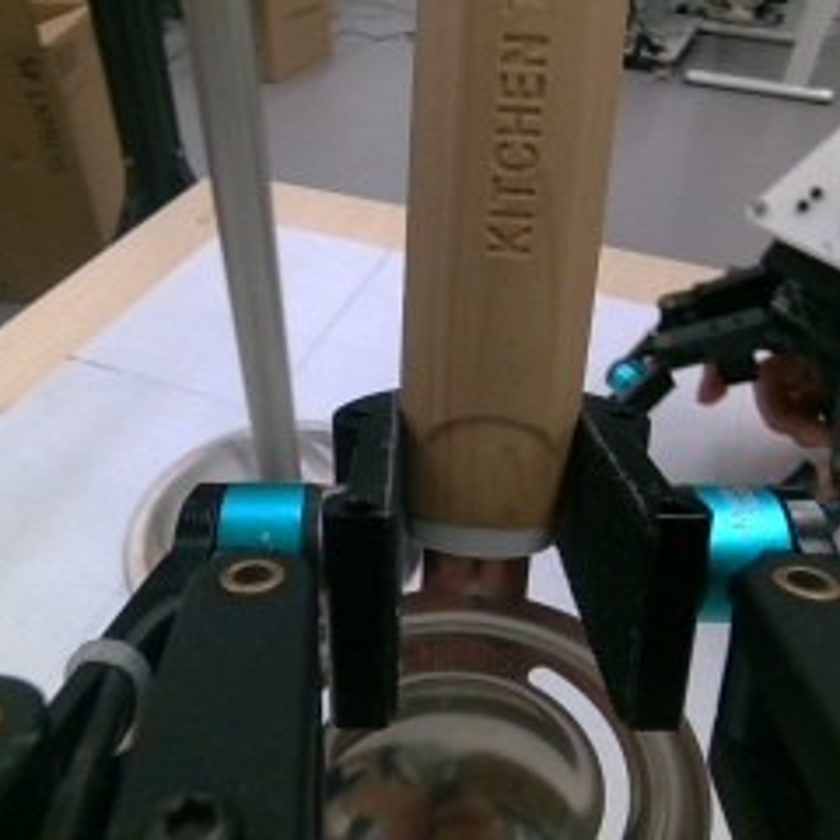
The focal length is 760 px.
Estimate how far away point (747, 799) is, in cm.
7.2
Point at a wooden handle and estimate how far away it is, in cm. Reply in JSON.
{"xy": [516, 57], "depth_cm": 8.3}
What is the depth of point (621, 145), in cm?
237.5
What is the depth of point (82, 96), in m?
1.389
